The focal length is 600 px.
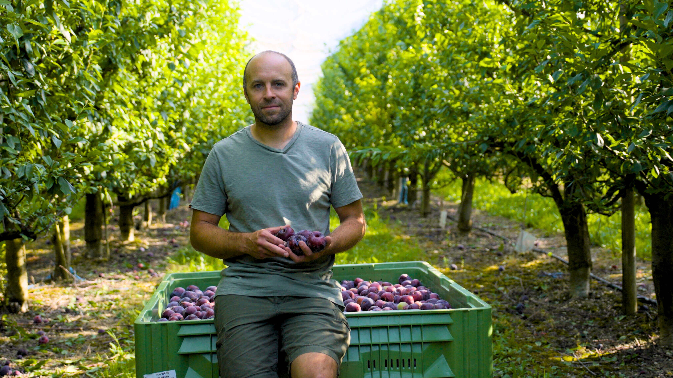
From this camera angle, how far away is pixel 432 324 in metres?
2.60

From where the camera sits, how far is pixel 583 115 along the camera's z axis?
11.9 ft

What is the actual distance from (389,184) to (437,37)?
1327 cm

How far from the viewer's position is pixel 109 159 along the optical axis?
4647mm

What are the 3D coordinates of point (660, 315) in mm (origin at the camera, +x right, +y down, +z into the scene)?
(2420, 945, 4403)

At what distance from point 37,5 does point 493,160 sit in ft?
20.2

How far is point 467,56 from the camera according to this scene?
18.1 feet

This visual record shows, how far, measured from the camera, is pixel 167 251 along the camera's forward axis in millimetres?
10852

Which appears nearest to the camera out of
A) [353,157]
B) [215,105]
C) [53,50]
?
[53,50]

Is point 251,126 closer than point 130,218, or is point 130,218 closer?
point 251,126

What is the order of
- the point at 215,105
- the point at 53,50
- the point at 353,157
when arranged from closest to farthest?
1. the point at 53,50
2. the point at 353,157
3. the point at 215,105

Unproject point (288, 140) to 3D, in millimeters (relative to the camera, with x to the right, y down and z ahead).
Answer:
(-229, -233, 2864)

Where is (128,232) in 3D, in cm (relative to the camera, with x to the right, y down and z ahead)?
(-391, 83, 1130)

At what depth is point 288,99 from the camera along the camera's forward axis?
2.81 meters

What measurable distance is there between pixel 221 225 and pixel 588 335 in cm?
787

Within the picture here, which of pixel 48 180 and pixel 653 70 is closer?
pixel 653 70

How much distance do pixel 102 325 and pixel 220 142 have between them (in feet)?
13.0

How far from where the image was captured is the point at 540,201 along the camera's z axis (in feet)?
40.5

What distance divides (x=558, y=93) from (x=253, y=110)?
6.69 ft

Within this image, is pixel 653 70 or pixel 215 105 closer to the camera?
pixel 653 70

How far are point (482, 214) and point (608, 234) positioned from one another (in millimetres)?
5326

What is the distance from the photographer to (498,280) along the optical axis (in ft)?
23.7

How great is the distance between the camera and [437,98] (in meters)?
6.44
